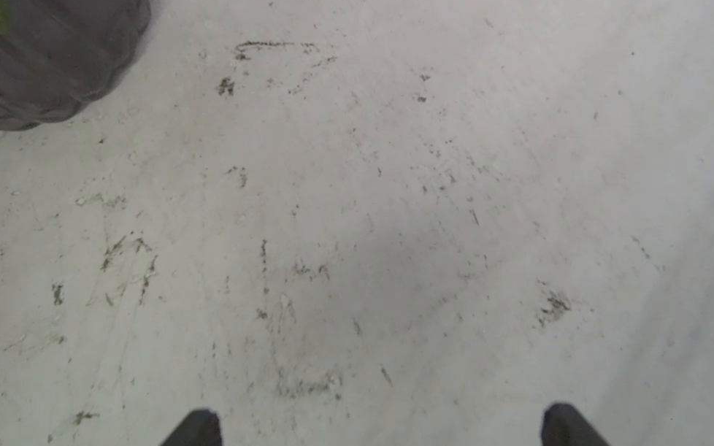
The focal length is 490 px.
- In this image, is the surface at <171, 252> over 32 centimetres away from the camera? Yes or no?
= No
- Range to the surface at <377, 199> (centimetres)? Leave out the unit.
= 17.9
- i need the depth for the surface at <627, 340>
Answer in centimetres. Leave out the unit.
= 15.6
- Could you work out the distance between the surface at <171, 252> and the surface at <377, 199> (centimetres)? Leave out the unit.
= 7.9
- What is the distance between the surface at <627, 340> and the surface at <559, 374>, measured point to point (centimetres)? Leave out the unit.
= 2.3
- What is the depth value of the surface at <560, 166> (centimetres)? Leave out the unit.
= 17.0
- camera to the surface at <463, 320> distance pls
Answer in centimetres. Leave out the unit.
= 16.6
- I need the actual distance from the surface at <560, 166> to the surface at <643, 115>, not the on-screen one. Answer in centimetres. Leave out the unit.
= 3.5
